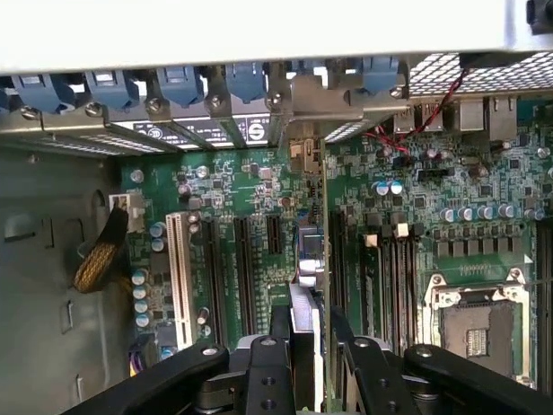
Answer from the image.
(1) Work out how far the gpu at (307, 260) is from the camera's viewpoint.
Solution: 15.0 centimeters
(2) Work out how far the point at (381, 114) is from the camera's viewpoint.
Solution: 12.5 centimeters
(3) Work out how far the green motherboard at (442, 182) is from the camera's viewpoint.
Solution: 23.3 centimeters
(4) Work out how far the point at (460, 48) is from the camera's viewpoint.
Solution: 7.8 centimeters
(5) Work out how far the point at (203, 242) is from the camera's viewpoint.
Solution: 22.8 centimeters
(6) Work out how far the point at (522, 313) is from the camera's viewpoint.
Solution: 24.0 centimeters
